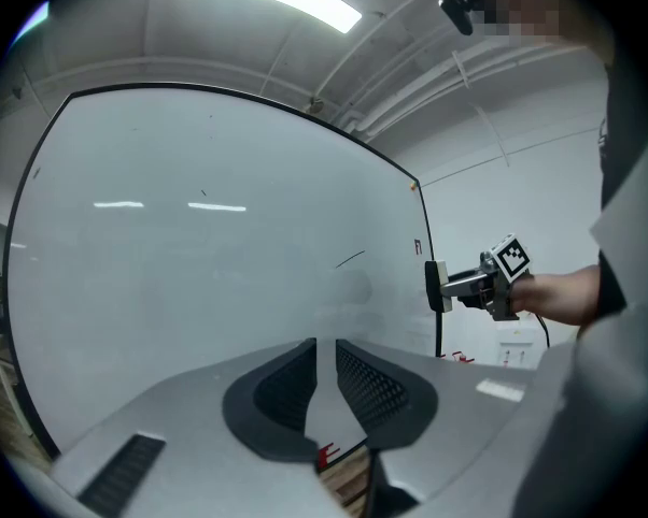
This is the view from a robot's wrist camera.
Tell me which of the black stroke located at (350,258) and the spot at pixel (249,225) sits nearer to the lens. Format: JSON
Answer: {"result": "spot at pixel (249,225)"}
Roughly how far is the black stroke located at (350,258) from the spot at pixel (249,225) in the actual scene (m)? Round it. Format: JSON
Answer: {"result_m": 0.21}
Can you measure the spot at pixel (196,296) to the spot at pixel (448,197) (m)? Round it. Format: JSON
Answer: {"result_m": 1.88}
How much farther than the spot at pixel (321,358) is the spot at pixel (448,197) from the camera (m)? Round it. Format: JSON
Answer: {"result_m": 1.02}
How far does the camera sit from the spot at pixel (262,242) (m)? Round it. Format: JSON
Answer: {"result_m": 0.25}
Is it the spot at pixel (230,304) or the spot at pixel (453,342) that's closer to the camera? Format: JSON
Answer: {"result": "spot at pixel (230,304)"}
